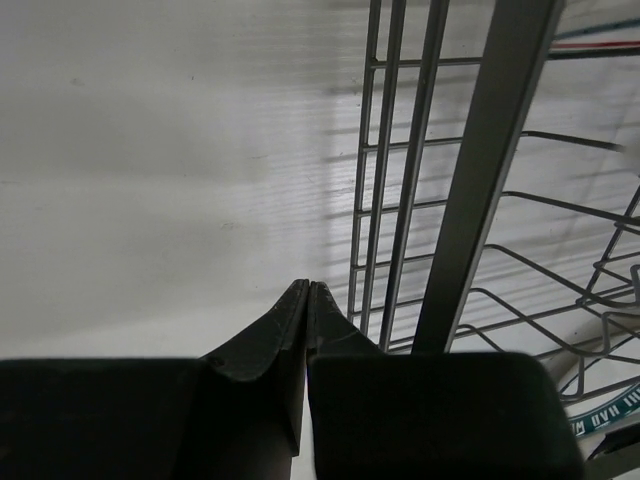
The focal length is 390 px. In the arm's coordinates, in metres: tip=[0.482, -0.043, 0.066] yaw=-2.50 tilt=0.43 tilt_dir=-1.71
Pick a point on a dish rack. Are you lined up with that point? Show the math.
Dish rack: at (605, 295)
Going straight down, the gripper lands at: (279, 225)
Gap right in the image ~ 0.278 m
Gap up in the image ~ -0.128 m
Image right, in the arm's axes = (cos(yaw), sin(yaw)) = (cos(-2.50), sin(-2.50)) = (-0.801, -0.598)
Image up, in the arm's axes = (-sin(yaw), cos(yaw)) = (0.598, -0.801)
Move = gap right * image right + gap up * image up = 0.278 * (-0.801, -0.598) + (-0.128) * (0.598, -0.801) = (-0.299, -0.064) m
Goal = tip + move = (0.482, -0.043) + (-0.299, -0.064) = (0.183, -0.107) m
Distance to move = sqrt((-0.299)**2 + (-0.064)**2) = 0.306 m
Lined up (within 0.02 m)? 0.306 >= 0.02, so no
